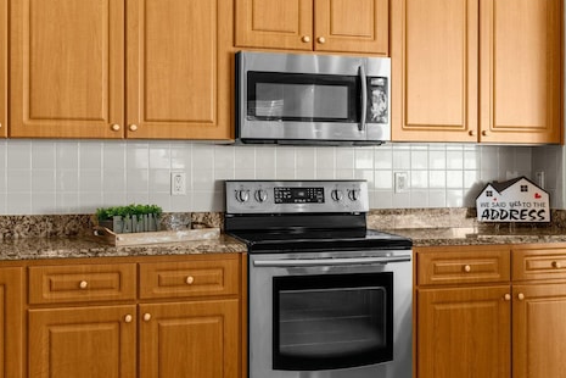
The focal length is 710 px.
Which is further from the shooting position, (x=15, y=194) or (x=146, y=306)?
(x=15, y=194)

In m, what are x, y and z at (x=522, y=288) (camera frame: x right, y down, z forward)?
(1.10, 0.45, 3.22)

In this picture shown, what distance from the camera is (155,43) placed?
10.1 ft

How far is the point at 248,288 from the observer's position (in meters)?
2.87

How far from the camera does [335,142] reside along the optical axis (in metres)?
3.29

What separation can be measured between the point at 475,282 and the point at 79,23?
80.8 inches

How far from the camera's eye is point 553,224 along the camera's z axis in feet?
12.1

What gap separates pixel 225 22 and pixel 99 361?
153cm

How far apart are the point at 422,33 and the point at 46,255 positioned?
1985mm

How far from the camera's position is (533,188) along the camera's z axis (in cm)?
368

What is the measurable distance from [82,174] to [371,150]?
146cm

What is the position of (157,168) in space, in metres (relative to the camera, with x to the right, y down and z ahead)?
(-0.61, -0.10, 3.43)

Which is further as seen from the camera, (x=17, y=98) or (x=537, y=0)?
(x=537, y=0)

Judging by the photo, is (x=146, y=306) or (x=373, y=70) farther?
(x=373, y=70)

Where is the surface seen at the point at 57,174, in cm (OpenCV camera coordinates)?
(-105, -7, 331)

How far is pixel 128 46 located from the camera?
9.99 ft

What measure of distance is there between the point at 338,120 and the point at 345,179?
0.48 m

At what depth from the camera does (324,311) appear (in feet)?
9.69

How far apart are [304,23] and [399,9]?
0.48m

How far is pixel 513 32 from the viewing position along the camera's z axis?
3507 millimetres

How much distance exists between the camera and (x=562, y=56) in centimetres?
358
